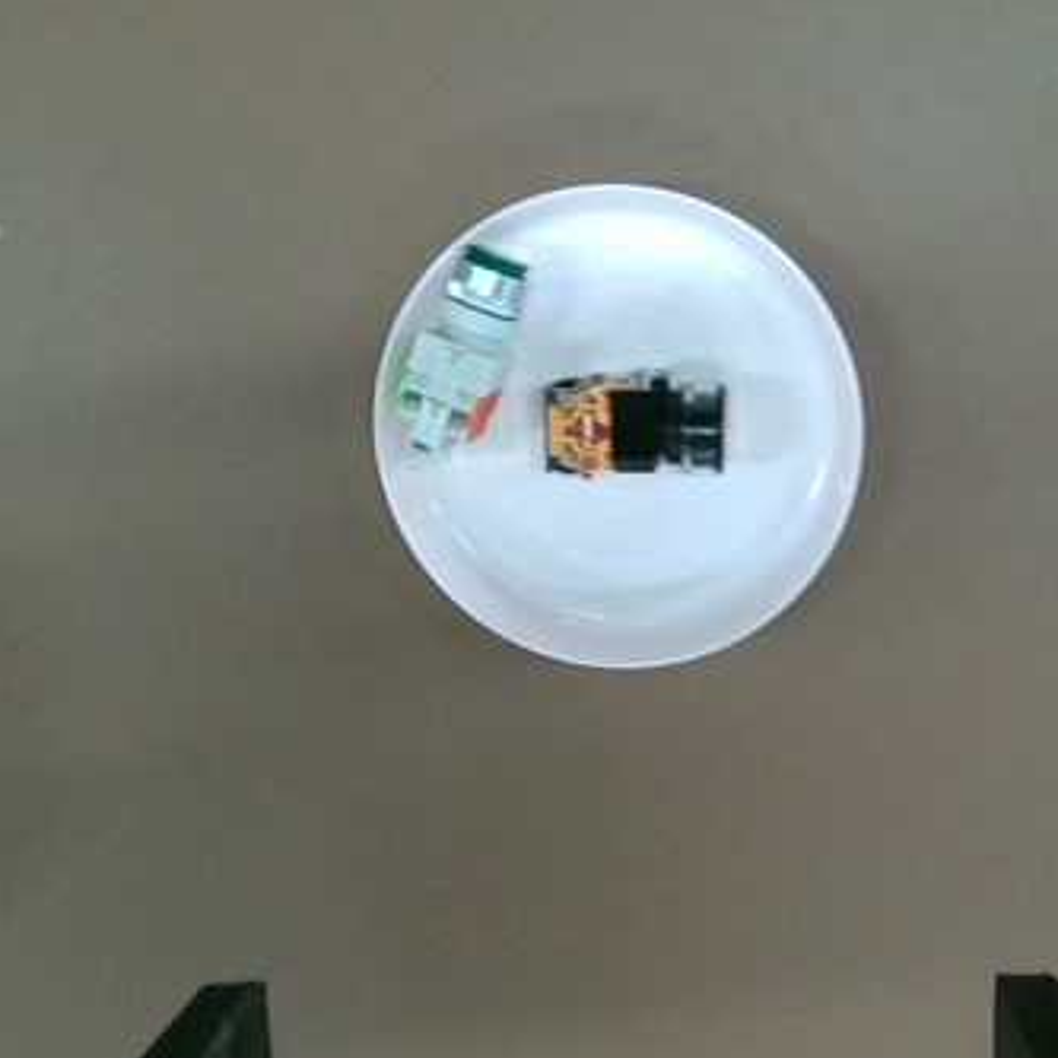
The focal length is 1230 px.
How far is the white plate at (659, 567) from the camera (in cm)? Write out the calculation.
Physical size ≈ 18.4 cm
Edge pixels: (376, 425), (862, 425)
Apparent size = 862 − 376 = 486 px
Depth = focal length × physical size ÷ apparent size = 1230 × 18.4 ÷ 486 = 46.6 cm
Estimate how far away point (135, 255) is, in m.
0.469
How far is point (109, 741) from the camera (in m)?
0.523
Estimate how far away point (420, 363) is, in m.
0.441
